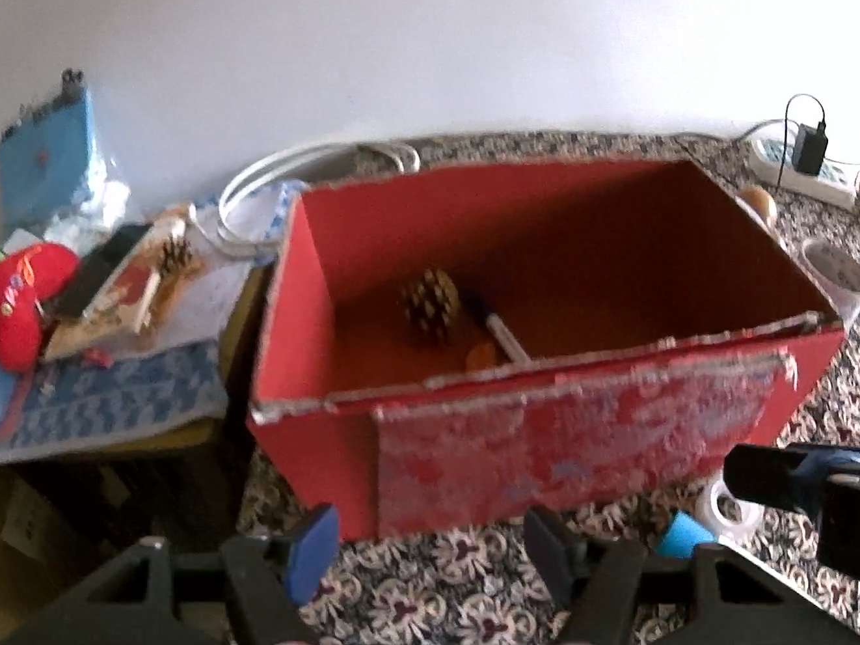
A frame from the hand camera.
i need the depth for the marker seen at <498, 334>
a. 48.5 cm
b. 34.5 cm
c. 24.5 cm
b.
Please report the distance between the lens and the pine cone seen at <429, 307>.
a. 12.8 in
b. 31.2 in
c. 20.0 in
a.
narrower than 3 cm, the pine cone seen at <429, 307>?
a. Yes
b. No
b.
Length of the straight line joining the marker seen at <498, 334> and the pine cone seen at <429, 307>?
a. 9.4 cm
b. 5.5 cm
b.
